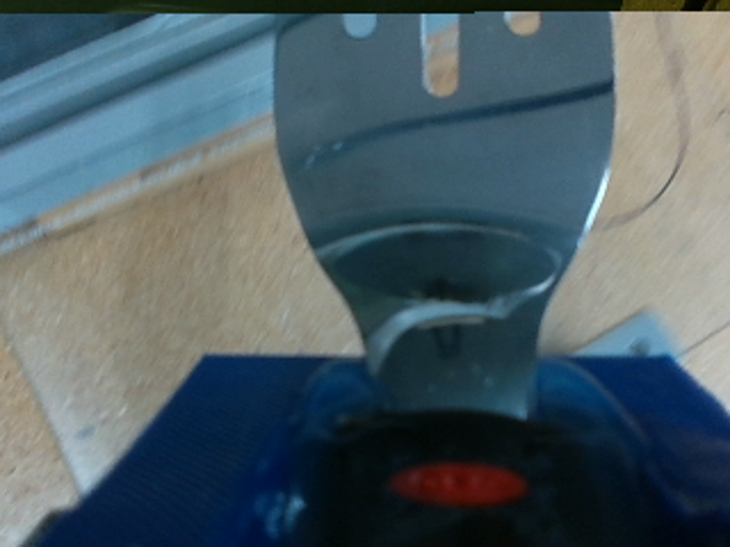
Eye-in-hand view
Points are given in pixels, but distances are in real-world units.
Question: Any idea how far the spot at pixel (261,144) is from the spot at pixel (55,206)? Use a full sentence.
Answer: The direct distance between the spot at pixel (261,144) and the spot at pixel (55,206) works out to 107 mm.

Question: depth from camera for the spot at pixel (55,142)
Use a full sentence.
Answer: The estimated depth of the spot at pixel (55,142) from the camera is 238 mm.

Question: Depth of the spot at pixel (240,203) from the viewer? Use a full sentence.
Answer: The range from the camera to the spot at pixel (240,203) is 315 mm.

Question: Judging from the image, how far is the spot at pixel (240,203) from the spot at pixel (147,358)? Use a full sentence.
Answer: As the crow flies, the spot at pixel (240,203) to the spot at pixel (147,358) is 79 mm.

